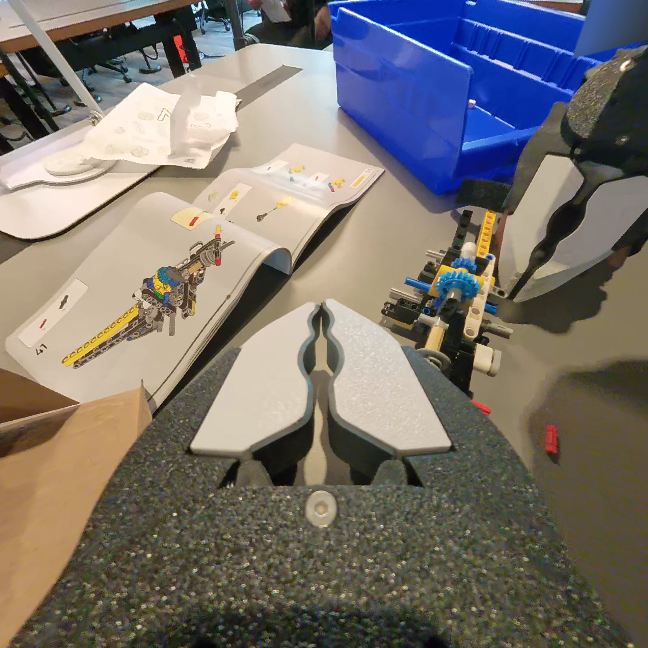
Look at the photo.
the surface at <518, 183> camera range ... 0.182 m
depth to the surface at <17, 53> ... 1.084 m
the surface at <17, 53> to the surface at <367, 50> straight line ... 1.684 m
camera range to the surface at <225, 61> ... 0.547 m
